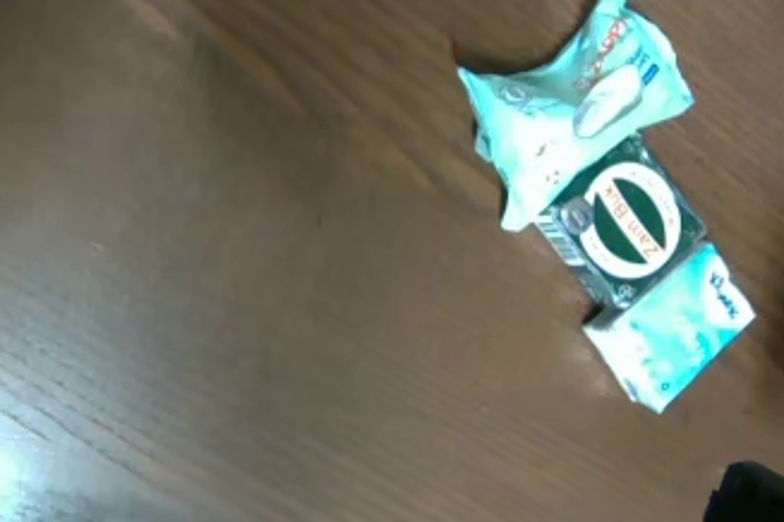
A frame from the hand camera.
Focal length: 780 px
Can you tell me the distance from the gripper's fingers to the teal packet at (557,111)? 0.29 metres
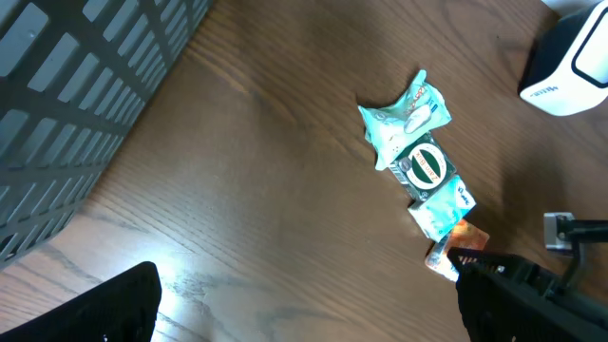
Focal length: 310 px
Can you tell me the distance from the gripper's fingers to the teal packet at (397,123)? 0.29 metres
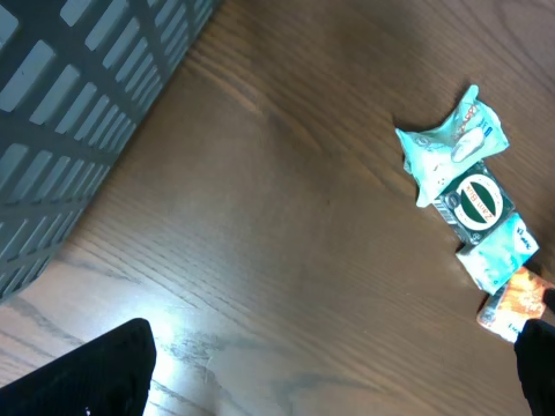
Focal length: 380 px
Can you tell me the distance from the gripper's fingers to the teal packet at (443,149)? 0.29 metres
